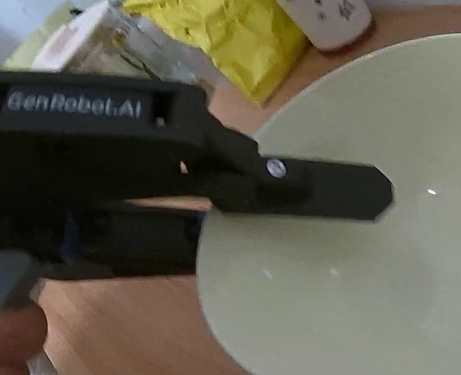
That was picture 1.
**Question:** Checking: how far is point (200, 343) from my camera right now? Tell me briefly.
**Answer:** Point (200, 343) sits about 34.9 centimeters away.

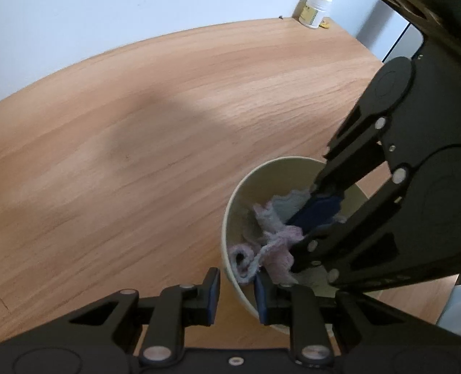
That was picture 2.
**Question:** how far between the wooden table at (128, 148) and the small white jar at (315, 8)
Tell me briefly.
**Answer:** ~40.8 centimeters

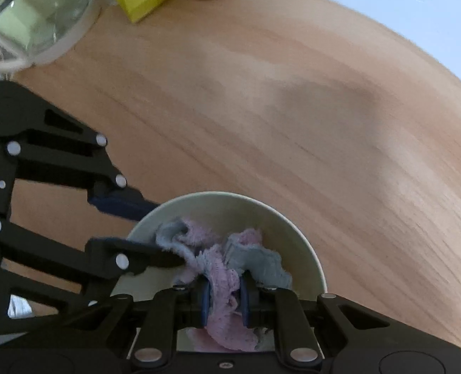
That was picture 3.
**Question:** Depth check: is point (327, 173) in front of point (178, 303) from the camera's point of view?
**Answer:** nope

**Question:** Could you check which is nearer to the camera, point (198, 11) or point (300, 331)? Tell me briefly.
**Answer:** Pretty sure it's point (300, 331).

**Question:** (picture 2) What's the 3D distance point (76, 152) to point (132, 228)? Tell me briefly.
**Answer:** Roughly 9.4 centimeters.

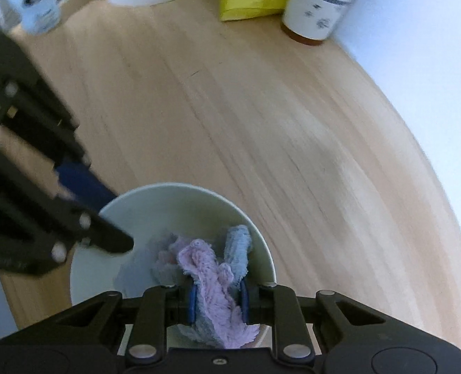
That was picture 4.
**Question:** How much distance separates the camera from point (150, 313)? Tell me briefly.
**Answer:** Looks like 7.2 centimeters.

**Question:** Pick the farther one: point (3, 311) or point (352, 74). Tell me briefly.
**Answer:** Point (352, 74) is deeper.

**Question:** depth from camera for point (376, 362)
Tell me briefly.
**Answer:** Somewhere near 4.5 centimeters.

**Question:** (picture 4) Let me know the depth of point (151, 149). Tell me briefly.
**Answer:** 24.8 centimeters, roughly.

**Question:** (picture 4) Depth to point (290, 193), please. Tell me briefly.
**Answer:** 25.0 centimeters, roughly.

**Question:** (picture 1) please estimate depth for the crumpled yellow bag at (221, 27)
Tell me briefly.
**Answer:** I'd estimate 48.8 centimeters.

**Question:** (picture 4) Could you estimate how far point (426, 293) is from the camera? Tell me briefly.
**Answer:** Estimated at 23.3 centimeters.

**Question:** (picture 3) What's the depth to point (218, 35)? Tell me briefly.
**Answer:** The depth is 26.3 centimeters.

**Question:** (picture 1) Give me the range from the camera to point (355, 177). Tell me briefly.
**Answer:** 15.7 centimeters from the camera.

